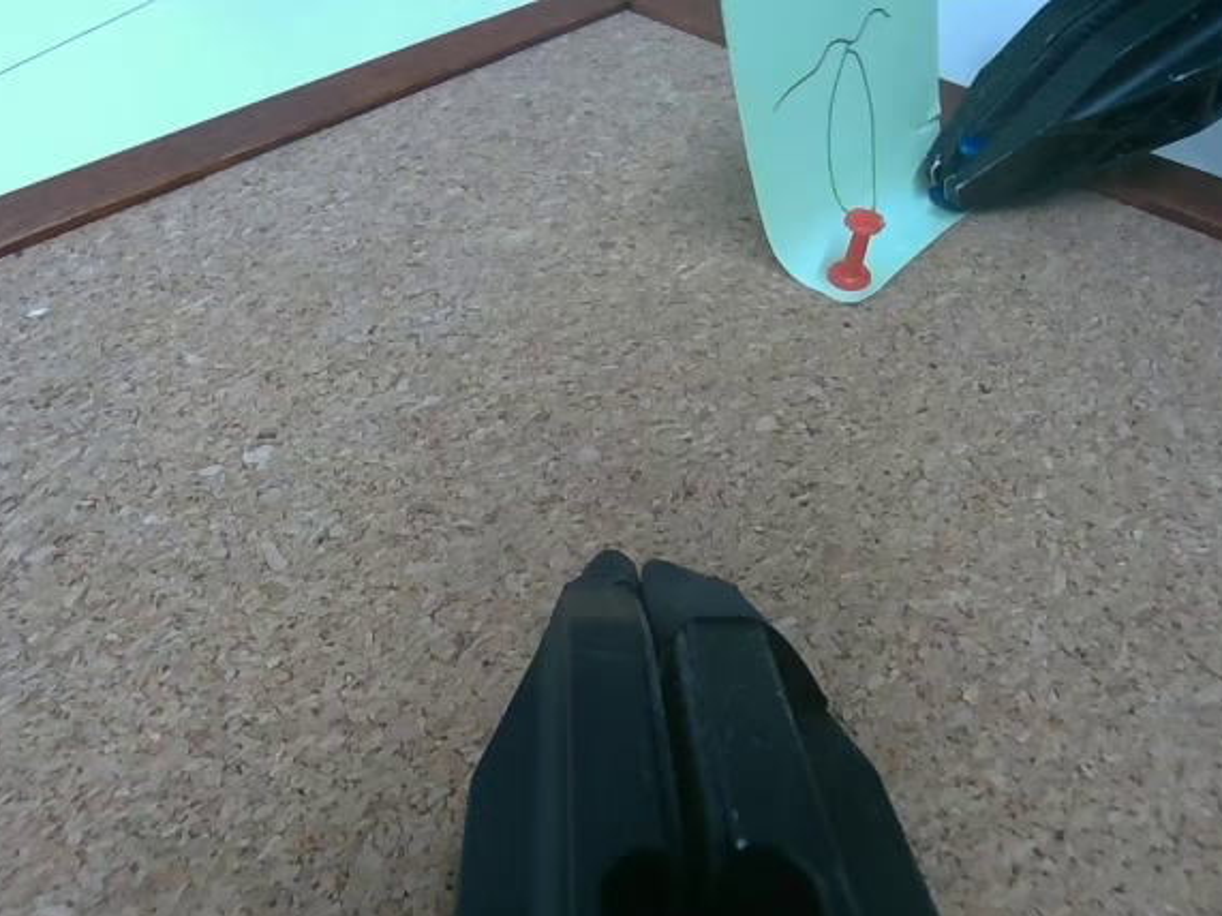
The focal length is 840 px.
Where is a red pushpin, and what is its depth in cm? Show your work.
Location: (850, 272)
Edge pixels: (844, 290), (870, 210)
Span in pixels = sqrt((870 - 844)**2 + (290 - 210)**2) = 84 px
Real span ~ 1.4 cm
Depth = focal length * real span / span in pixels = 840 * 1.4 / 84 = 14.0 cm
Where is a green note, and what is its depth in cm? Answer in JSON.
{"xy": [835, 80], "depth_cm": 14.3}
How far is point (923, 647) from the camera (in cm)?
10.2
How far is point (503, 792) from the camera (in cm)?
6.7
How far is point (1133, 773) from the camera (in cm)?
9.2
